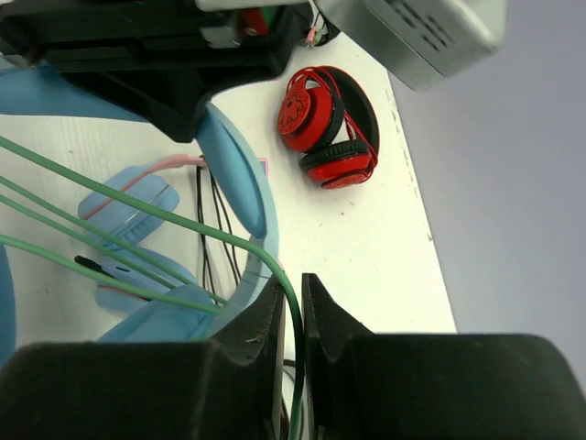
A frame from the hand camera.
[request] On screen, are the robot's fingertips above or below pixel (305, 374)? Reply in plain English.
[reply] The robot's fingertips appear above pixel (305, 374) in the 2D image.
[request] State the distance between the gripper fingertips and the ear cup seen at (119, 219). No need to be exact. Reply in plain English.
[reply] 20 cm from the fingertips.
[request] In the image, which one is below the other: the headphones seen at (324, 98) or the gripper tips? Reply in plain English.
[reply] The gripper tips appear below the headphones seen at (324, 98) in the image.
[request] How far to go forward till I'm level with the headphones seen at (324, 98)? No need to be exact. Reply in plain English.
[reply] That'd be 32 cm.
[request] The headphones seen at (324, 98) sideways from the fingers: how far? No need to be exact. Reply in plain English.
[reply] It's 4 cm right.
